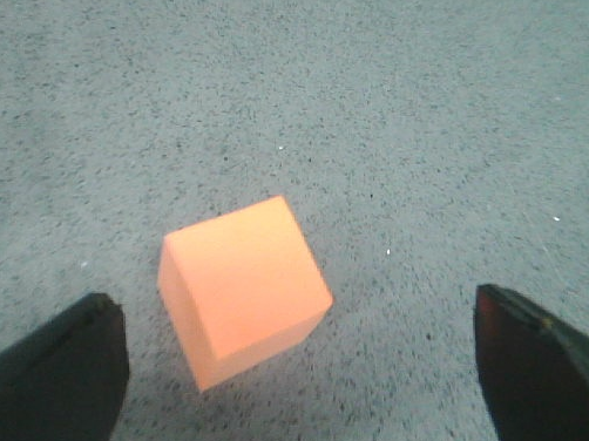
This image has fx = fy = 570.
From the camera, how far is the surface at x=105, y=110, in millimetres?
346 millimetres

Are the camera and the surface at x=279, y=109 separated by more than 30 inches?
no

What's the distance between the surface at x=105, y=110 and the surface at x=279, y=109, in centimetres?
11.0 centimetres

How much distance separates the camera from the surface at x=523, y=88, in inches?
17.8 inches

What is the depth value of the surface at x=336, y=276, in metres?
0.334 metres

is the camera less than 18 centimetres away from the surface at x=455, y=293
no

